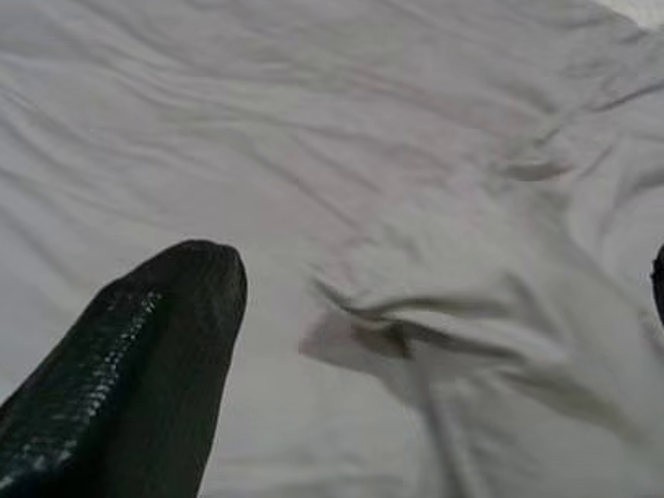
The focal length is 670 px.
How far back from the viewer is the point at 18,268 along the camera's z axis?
48.1 cm

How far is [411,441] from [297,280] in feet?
0.467

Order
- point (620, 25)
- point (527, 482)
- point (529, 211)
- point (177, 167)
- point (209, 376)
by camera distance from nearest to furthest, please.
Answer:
point (209, 376) < point (527, 482) < point (529, 211) < point (177, 167) < point (620, 25)

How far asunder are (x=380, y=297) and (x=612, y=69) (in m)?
0.382

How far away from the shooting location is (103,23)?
76.1 centimetres

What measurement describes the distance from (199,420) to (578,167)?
0.452m

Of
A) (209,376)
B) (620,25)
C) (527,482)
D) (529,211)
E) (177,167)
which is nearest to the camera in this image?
(209,376)

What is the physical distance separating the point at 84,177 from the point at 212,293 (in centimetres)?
50.3

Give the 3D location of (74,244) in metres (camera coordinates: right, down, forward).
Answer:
(-0.184, -0.004, 0.498)

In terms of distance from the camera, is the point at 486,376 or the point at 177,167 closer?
the point at 486,376

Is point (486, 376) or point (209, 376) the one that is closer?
point (209, 376)

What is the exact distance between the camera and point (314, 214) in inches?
20.22

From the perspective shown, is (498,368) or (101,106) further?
(101,106)

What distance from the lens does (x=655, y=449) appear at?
1.188 feet

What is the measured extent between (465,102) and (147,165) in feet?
0.977

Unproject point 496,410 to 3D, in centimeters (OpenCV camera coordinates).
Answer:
(8.9, 8.7, 35.2)

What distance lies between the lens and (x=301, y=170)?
1.821 feet

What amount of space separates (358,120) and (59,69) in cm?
31.3

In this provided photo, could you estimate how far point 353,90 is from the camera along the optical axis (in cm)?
64.9

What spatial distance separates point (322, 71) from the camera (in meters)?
0.682

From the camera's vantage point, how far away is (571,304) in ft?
1.232

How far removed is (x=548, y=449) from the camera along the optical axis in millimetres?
350

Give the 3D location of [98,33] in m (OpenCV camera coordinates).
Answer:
(-0.257, -0.239, 0.744)
